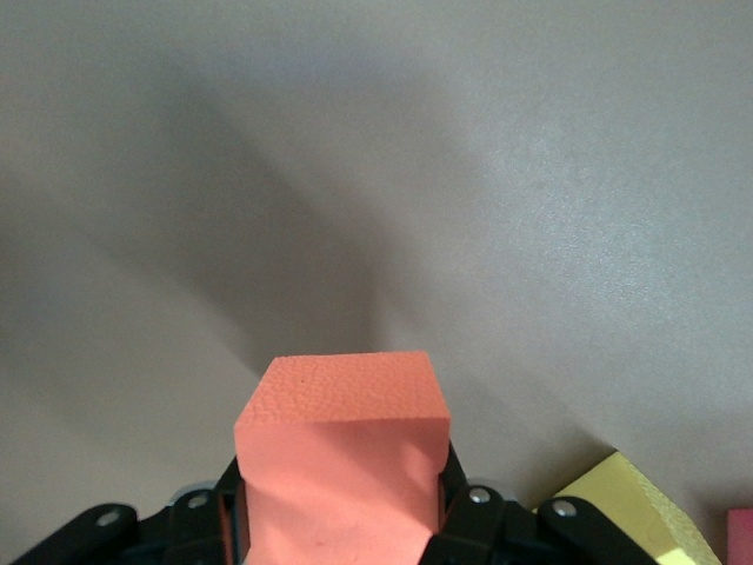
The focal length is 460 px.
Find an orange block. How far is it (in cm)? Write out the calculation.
Position in the image: (344, 434)
Edges: (238, 458), (446, 458)
Apparent size = 446 - 238 = 208 px
True size ≈ 5.9 cm
Depth = focal length * true size / apparent size = 460 * 5.9 / 208 = 13.0 cm
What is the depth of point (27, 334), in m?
0.255
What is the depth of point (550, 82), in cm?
18.9
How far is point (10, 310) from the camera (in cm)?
25.1
